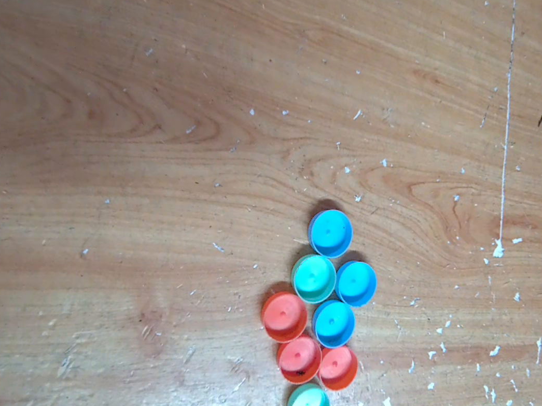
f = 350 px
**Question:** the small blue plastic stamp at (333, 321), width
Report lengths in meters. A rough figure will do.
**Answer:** 0.03 m

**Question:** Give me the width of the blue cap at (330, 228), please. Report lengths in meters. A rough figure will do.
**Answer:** 0.03 m

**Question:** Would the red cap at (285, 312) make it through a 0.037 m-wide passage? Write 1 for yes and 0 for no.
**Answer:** 1

